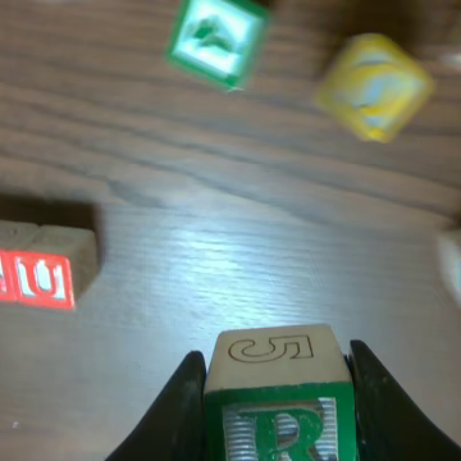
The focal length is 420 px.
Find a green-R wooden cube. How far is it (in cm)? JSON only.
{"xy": [222, 24], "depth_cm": 15.2}
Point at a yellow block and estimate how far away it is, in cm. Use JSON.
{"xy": [375, 90], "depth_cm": 15.7}
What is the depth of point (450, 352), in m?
0.24
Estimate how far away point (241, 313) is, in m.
0.24
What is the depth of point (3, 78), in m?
0.19
